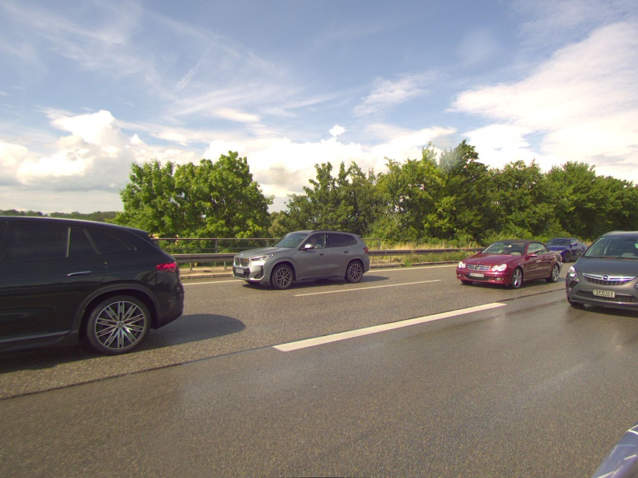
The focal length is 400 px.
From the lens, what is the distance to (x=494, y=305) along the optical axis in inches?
330

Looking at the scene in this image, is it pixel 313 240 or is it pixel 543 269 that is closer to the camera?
pixel 313 240

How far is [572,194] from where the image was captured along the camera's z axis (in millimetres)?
42180

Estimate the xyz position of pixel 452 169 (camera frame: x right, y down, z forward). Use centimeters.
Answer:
(1069, -539, 3152)

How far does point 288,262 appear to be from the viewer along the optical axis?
1091 cm

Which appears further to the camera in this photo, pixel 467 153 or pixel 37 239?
pixel 467 153

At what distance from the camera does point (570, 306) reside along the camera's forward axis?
8279 mm

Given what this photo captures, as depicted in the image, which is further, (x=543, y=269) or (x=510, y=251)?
(x=510, y=251)

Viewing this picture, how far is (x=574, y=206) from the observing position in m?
41.7

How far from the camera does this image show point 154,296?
5371mm

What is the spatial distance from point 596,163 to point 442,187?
1075 inches

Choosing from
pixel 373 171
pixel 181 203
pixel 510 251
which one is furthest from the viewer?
pixel 373 171

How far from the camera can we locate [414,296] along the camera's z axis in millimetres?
9503

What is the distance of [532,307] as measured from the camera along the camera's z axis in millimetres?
8244

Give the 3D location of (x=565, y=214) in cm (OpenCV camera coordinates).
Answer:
(2763, -262, 4404)

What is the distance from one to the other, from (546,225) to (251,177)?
31.6m

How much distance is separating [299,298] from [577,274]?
593 cm

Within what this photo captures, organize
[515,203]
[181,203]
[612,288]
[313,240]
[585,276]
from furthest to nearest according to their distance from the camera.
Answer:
[515,203]
[181,203]
[313,240]
[585,276]
[612,288]

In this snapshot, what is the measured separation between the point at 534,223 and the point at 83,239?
42317 mm

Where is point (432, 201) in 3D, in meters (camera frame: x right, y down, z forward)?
(8.56, -2.73, 29.84)

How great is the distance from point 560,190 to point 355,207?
990 inches

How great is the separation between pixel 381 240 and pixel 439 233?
25.6 ft

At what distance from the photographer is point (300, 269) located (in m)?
11.2
